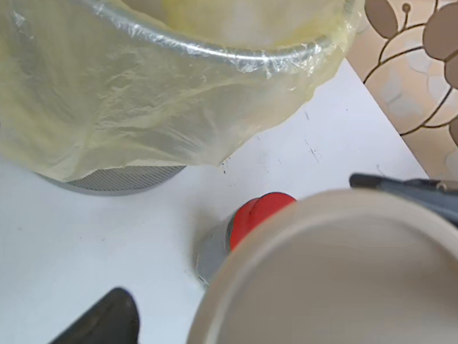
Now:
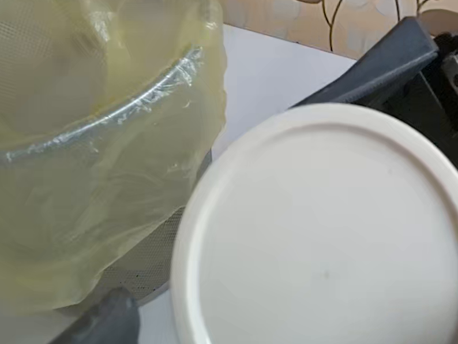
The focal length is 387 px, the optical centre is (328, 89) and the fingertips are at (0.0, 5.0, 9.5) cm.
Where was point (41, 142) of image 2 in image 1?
[170, 37]
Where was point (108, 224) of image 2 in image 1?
[143, 133]
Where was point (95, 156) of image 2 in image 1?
[199, 83]
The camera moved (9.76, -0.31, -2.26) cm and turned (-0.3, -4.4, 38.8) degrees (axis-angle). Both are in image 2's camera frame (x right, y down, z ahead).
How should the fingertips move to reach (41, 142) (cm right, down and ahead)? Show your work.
Match in image 1: (170, 37)
Lens distortion: small
Corrected for the turn = (170, 37) rotated by (0.3, 4.4, -38.8) degrees = (203, 134)
Disparity in x = 203 - 41 = 162 px
Pixels from centre = 203 - 328 = -125 px
Depth = (focal length · move right - pixels from centre · move ahead) / disparity = (387 · 9.76 - (-125) · (-2.26)) / 162 = (3777.12 - 282.5) / 162 = 3494.62 / 162 = 21.6 cm
Right of the camera ≈ -16.0 cm
Down from the camera ≈ 2.7 cm
From the fingertips = (right, down, depth) - fingertips = (-16.0, 2.7, 21.6) - (0.0, 5.0, 9.5) = (-16.0, -2.3, 12.1) cm
Between the fingers? no
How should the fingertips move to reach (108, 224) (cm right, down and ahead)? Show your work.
Match in image 1: (143, 133)
Lens distortion: small
Corrected for the turn = (143, 133) rotated by (0.3, 4.4, -38.8) degrees = (241, 224)
Disparity in x = 241 - 108 = 133 px
Pixels from centre = 241 - 328 = -87 px
Depth = (focal length · move right - pixels from centre · move ahead) / disparity = (387 · 9.76 - (-87) · (-2.26)) / 133 = (3777.12 - 196.62) / 133 = 3580.5 / 133 = 26.9 cm
Right of the camera ≈ -15.3 cm
Down from the camera ≈ 8.7 cm
From the fingertips = (right, down, depth) - fingertips = (-15.3, 8.7, 26.9) - (0.0, 5.0, 9.5) = (-15.3, 3.7, 17.4) cm
Between the fingers? no
